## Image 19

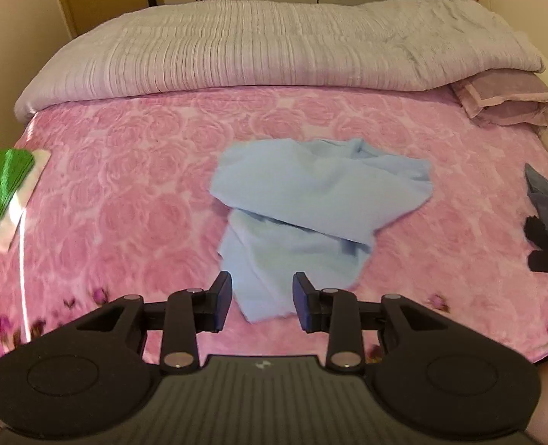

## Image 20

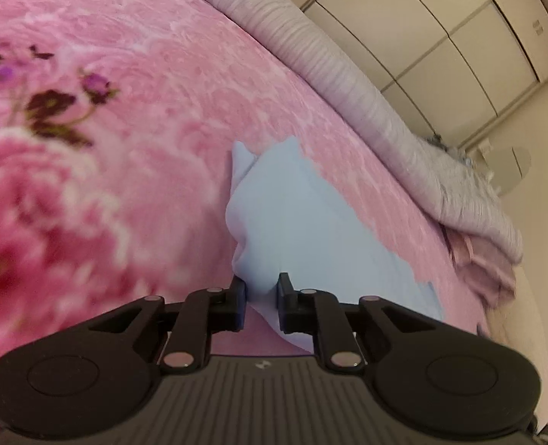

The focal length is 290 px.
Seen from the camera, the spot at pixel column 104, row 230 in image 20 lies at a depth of 0.150 metres.
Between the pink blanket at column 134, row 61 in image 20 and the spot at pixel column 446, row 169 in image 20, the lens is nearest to the pink blanket at column 134, row 61 in image 20.
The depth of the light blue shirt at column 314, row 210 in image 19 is 0.509 metres.
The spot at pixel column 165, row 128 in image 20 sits 0.243 metres from the camera.
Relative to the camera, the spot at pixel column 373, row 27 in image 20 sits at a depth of 1.738 metres.
